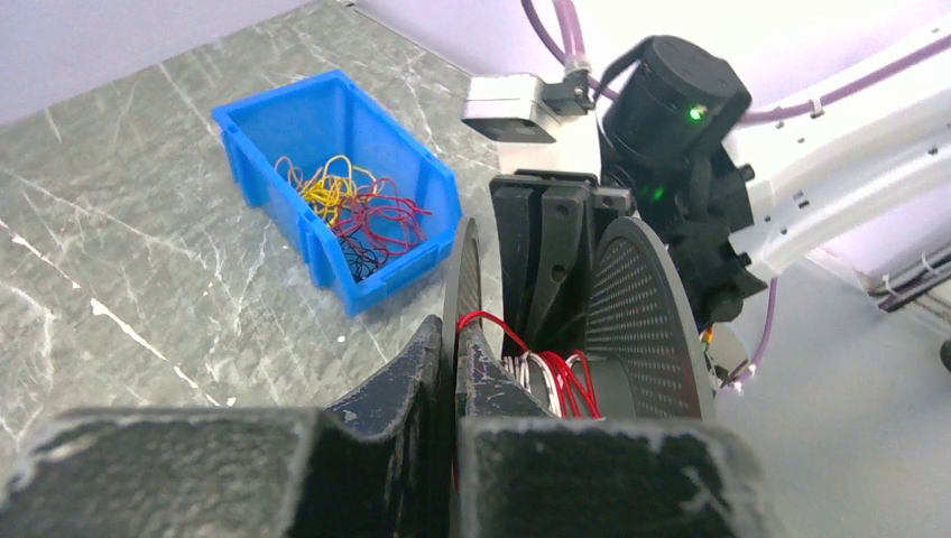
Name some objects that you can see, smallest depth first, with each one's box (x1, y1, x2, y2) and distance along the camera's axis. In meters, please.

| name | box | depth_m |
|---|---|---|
| black cable | [339, 233, 381, 284] | 0.525 |
| yellow cable | [275, 155, 380, 226] | 0.559 |
| blue plastic bin | [212, 71, 462, 316] | 0.563 |
| black cable | [877, 271, 951, 313] | 0.661 |

